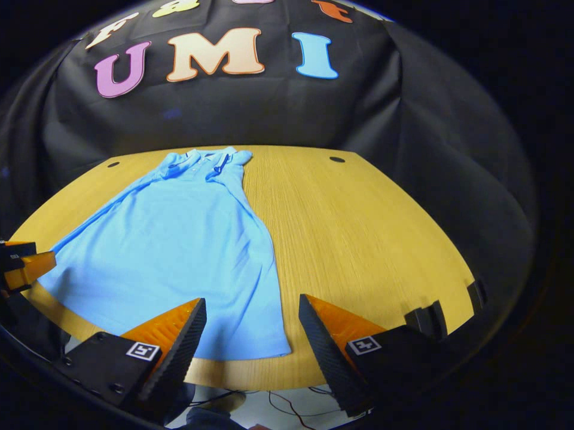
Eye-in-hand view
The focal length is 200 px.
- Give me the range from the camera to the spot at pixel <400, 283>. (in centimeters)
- That's 22.0 centimeters.
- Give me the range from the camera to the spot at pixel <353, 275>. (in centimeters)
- That's 22.7 centimeters.
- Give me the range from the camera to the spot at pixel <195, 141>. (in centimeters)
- That's 62.7 centimeters.
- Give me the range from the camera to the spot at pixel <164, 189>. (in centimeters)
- That's 34.5 centimeters.
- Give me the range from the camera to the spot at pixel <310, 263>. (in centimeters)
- That's 23.8 centimeters.
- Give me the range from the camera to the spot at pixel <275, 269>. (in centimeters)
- That's 22.1 centimeters.
